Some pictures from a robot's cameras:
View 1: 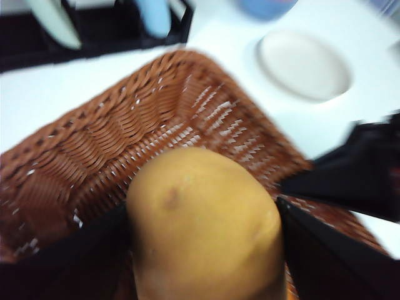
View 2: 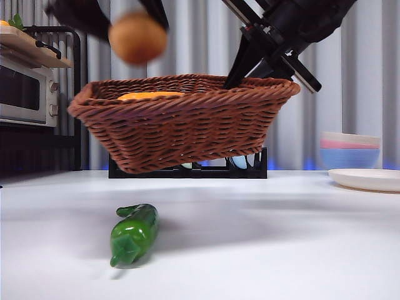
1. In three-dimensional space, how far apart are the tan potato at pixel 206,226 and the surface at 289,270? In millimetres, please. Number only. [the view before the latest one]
45
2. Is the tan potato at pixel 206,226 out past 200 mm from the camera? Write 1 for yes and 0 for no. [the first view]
0
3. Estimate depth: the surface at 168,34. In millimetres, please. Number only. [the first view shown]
503
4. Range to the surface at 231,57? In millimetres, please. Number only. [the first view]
553
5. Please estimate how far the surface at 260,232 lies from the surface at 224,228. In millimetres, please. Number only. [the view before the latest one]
15
